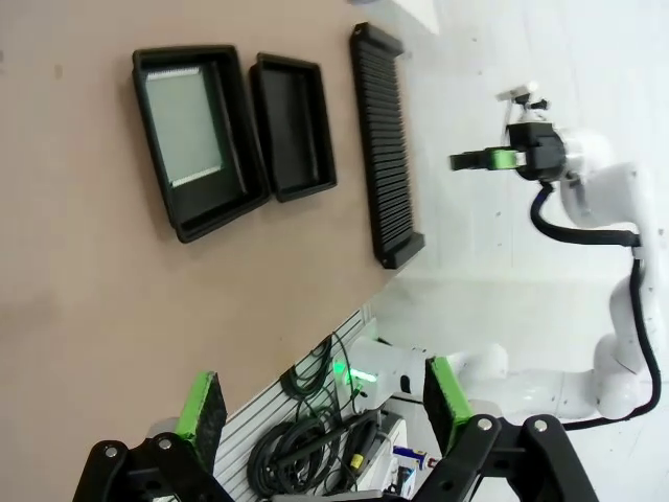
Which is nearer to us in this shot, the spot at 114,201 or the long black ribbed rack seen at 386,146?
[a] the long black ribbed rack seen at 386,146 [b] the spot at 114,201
[b] the spot at 114,201
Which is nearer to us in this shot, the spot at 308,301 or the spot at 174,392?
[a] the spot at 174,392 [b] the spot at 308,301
[a] the spot at 174,392
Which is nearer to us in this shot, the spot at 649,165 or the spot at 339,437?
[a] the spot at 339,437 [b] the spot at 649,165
[a] the spot at 339,437
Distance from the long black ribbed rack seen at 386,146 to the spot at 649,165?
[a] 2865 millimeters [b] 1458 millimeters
[b] 1458 millimeters
